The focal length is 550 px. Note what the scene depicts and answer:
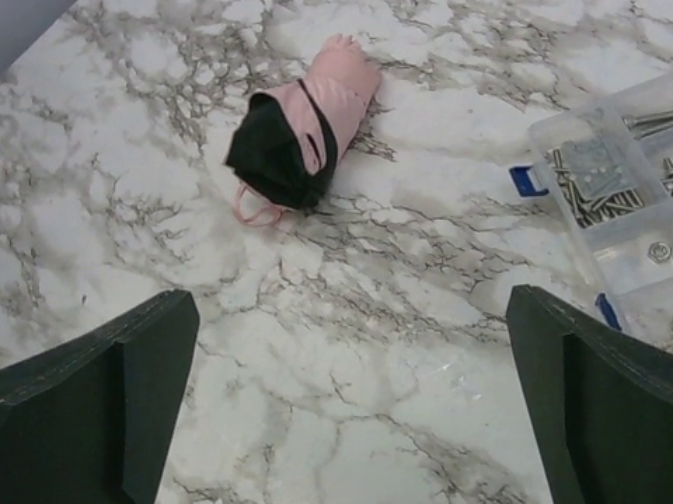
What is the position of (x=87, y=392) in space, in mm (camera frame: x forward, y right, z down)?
(96, -42, 24)

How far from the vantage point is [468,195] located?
45.2 cm

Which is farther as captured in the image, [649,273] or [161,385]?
[649,273]

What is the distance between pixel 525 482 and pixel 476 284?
0.141 meters

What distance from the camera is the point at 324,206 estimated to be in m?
0.494

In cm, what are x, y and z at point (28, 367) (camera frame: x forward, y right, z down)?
(9.5, -5.1, 1.9)

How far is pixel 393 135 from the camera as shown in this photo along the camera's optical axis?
500mm

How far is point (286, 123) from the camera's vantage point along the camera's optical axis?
441 mm

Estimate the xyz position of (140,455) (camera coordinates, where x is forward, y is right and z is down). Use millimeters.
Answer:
(117, -40, 42)

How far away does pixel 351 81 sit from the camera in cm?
48.7

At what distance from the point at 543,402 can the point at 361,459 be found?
301mm

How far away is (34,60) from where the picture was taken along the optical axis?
0.726 meters

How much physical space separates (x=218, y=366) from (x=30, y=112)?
0.439m

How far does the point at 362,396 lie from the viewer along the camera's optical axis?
41.6cm

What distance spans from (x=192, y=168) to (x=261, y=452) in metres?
0.287

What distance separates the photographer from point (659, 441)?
0.233 ft

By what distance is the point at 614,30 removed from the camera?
469 millimetres

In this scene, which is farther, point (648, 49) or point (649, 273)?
point (648, 49)

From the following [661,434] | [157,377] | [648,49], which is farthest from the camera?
[648,49]

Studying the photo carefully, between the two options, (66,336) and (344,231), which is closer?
(344,231)

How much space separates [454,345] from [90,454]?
0.339 meters

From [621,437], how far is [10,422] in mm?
88

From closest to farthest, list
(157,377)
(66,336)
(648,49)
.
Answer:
(157,377)
(648,49)
(66,336)
